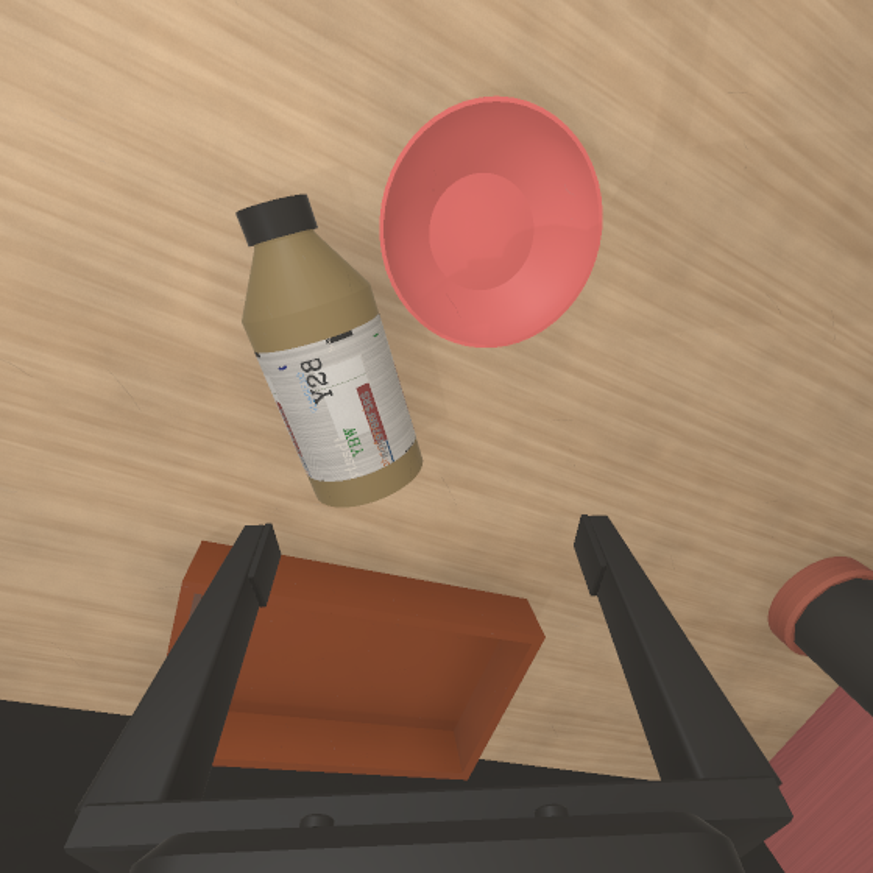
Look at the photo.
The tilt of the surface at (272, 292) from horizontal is 39 degrees.
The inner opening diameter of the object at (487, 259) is 4.0 inches.
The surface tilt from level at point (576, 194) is 46 degrees.
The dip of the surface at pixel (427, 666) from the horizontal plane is 0 degrees.
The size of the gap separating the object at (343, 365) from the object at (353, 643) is 2.6 inches.
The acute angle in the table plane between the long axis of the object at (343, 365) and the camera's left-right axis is 76 degrees.
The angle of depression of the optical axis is 65 degrees.
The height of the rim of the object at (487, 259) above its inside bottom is 0.9 inches.
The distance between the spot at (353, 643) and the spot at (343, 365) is 8.6 inches.
